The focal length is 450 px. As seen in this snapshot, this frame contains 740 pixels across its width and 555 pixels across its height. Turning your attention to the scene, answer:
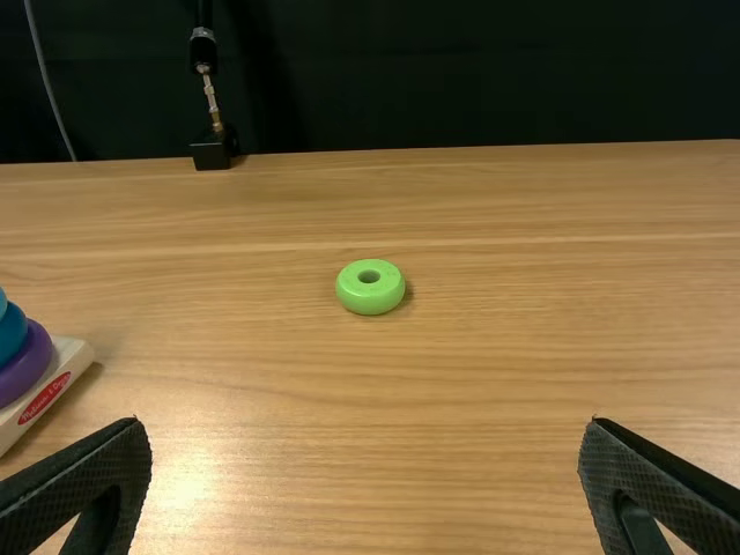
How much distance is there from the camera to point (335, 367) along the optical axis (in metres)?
0.299

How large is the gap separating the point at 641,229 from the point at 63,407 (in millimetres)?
488

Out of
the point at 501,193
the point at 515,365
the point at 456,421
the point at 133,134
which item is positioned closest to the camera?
the point at 456,421

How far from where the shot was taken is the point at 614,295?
13.53 inches

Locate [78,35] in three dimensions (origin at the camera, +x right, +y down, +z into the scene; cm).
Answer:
(-43.3, -37.3, 67.5)

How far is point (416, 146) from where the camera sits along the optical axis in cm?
72.2

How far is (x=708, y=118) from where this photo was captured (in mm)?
655

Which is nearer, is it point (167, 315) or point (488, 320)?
point (488, 320)

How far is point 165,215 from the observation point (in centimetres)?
48.5

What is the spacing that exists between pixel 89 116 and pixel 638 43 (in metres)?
0.851

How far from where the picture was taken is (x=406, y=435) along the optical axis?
25.6cm

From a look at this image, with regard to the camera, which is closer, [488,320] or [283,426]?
[283,426]

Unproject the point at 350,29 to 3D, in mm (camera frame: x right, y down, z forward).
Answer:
(-17, -357, 635)

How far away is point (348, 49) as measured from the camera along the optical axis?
650 millimetres

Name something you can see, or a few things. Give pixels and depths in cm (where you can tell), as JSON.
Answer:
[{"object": "light green ring", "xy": [368, 300]}, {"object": "dark curtain", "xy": [464, 81], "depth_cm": 66.0}]

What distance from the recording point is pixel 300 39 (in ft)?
2.130

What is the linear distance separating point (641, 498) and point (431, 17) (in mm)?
676

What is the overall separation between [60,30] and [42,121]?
166 mm
